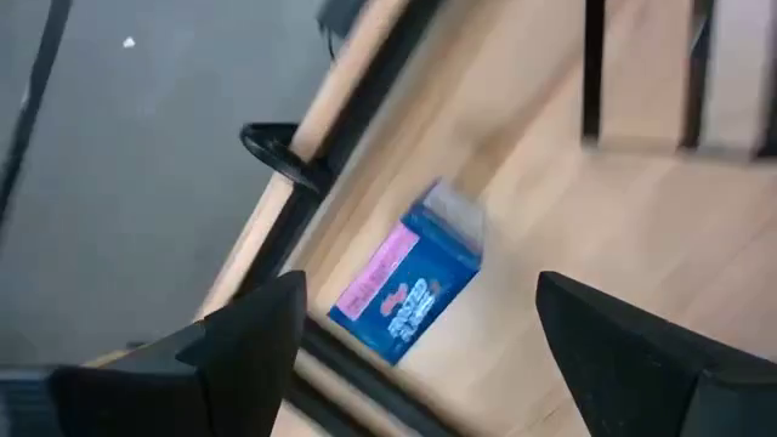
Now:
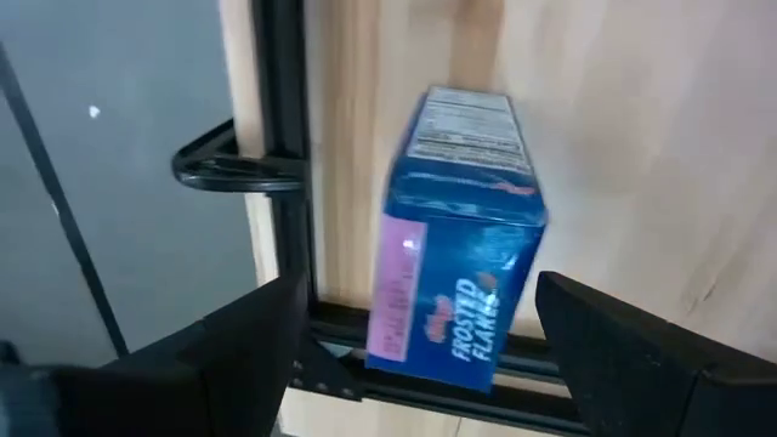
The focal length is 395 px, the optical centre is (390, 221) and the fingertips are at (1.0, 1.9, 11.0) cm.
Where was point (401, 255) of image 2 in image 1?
[396, 249]
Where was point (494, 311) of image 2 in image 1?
[428, 308]
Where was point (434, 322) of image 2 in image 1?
[390, 300]
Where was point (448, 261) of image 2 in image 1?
[419, 265]
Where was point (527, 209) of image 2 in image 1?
[472, 260]
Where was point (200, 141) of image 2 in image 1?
[268, 125]
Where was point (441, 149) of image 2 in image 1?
[440, 211]
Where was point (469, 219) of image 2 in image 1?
[442, 248]
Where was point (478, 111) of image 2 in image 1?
[465, 207]
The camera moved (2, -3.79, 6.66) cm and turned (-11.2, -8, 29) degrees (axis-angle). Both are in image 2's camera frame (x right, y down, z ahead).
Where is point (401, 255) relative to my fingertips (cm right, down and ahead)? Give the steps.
In image 1: (396, 249)
Lens distortion: small
With the camera's turn undone = (396, 249) rotated by (11.2, 8, -29) degrees = (443, 154)
Parallax in y = 154 - 255 = -101 px
Pixels from centre = 154 - 221 = -67 px
Depth = (focal length * move down - pixels from centre * move ahead) / parallax = (395 * (-3.79) - (-67) * 6.66) / (-101) = (-1497.05 - (-446.22)) / (-101) = -1050.83 / (-101) = 10.4 cm
Right of the camera = (x - centre x) * depth / focal length = (401 - 390) * 10.4 / 395 = 0.3 cm
Down from the camera = (y - centre y) * depth / focal length = (255 - 221) * 10.4 / 395 = 0.9 cm
From the fingertips = (right, down, depth) - fingertips = (0.3, 0.9, 10.4) - (1.0, 1.9, 11.0) = (-0.7, -1.0, -0.6) cm
Between the fingers? maybe
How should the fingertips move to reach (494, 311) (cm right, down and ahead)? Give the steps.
In image 1: (428, 308)
Lens distortion: small
With the camera's turn undone = (428, 308) rotated by (11.2, 8, -29) degrees = (500, 191)
Parallax in y = 191 - 311 = -120 px
Pixels from centre = 191 - 221 = -30 px
Depth = (focal length * move down - pixels from centre * move ahead) / parallax = (395 * (-3.79) - (-30) * 6.66) / (-120) = (-1497.05 - (-199.8)) / (-120) = -1297.25 / (-120) = 10.8 cm
Right of the camera = (x - centre x) * depth / focal length = (494 - 390) * 10.8 / 395 = 2.8 cm
Down from the camera = (y - centre y) * depth / focal length = (311 - 221) * 10.8 / 395 = 2.5 cm
From the fingertips = (right, down, depth) - fingertips = (2.8, 2.5, 10.8) - (1.0, 1.9, 11.0) = (1.8, 0.6, -0.2) cm
Between the fingers? yes
